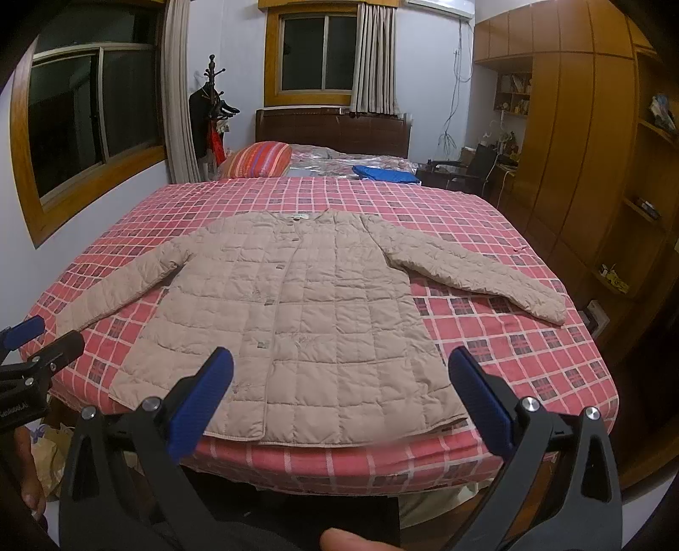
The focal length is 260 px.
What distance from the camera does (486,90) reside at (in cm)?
238.8

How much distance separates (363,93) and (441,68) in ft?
3.621

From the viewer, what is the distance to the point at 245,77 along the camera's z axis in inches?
100.28

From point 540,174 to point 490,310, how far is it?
191.5 centimetres

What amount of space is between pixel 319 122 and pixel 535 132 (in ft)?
8.223

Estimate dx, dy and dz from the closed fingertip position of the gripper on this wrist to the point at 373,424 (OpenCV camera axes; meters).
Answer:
(0.037, 0.140, 0.148)

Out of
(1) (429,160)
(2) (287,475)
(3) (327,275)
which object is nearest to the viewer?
(2) (287,475)

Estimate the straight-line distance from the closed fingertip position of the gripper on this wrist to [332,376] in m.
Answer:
0.221

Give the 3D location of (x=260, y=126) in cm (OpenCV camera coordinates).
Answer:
(-108.2, -202.3, 297.3)

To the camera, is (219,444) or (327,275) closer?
(219,444)

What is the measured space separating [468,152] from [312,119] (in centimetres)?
204.6

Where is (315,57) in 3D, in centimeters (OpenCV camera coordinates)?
(-33.6, -284.6, 247.9)

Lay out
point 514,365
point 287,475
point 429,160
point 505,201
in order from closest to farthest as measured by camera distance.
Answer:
point 287,475
point 514,365
point 505,201
point 429,160

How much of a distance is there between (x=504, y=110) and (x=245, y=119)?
3.448 metres

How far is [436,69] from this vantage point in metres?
2.352

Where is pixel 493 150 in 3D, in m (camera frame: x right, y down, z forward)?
(1.590, -1.336, 2.166)

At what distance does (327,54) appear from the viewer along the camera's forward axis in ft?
7.972

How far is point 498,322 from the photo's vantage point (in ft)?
1.471

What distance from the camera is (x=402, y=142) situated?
2.958 m

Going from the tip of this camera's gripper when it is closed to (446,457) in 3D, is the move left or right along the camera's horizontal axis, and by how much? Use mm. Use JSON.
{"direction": "right", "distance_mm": 137}

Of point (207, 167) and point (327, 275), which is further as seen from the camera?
point (207, 167)

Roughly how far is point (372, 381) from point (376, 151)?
10.777ft

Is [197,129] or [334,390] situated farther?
[197,129]

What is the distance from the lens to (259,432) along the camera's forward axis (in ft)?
0.833

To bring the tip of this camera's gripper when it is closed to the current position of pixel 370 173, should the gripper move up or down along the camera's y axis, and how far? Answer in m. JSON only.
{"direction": "up", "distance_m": 0.950}

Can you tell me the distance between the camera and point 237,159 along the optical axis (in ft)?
5.801

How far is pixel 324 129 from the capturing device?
296.2cm
